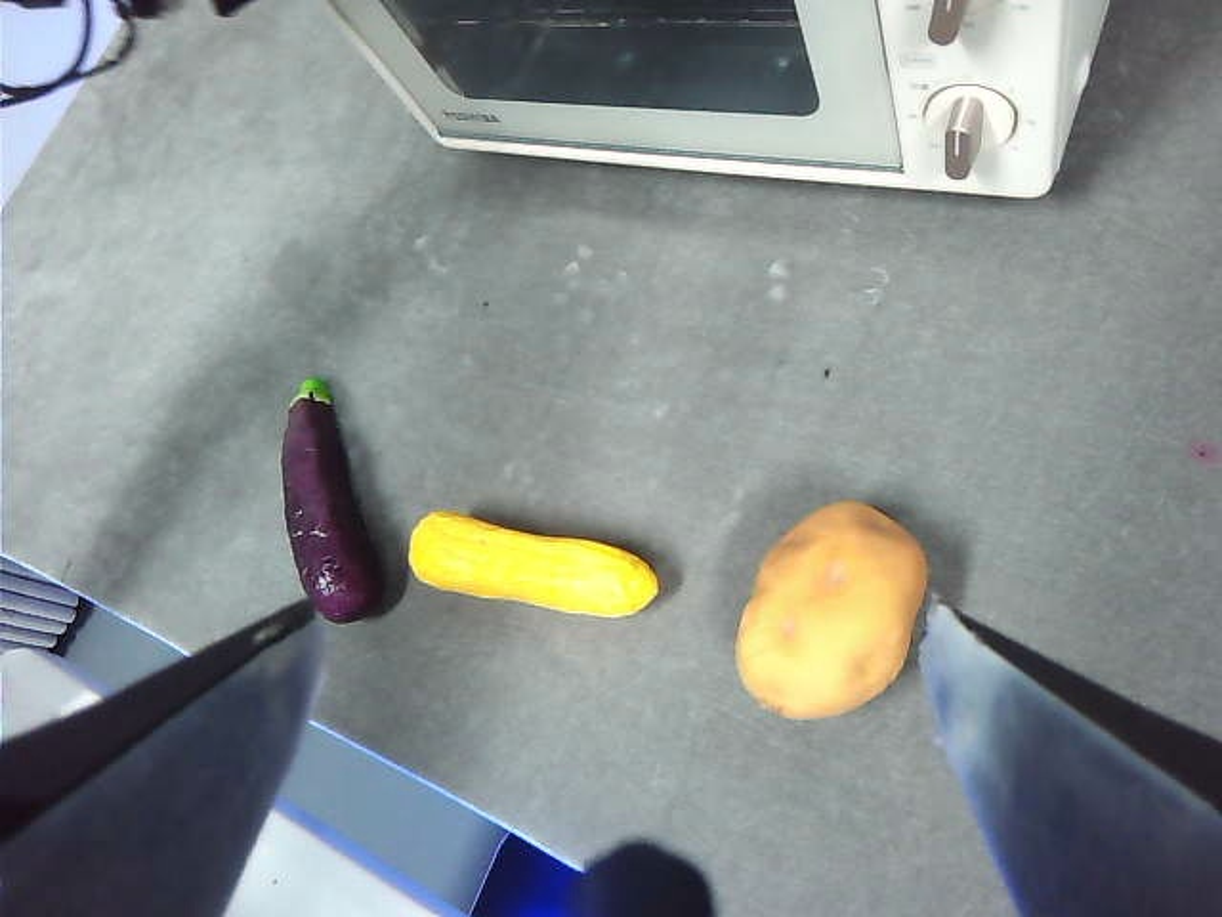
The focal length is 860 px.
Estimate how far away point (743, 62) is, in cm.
38.4
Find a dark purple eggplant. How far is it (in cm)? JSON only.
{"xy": [329, 535], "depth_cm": 45.7}
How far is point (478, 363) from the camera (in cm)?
51.3
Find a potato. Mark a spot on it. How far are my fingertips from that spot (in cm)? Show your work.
Where the fingertips would meet: pixel (625, 621), depth ~ 13.4 cm
Potato: pixel (829, 616), depth ~ 33.1 cm
Ahead = object depth - fingertip depth = 33.1 - 13.4 = 19.7 cm
Right of the fingertips ~ 7.8 cm
Down from the fingertips ~ 3.6 cm
Distance = sqrt(ahead**2 + right**2 + down**2) = sqrt(19.7**2 + 7.8**2 + 3.6**2) = 21.5 cm
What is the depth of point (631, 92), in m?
0.44
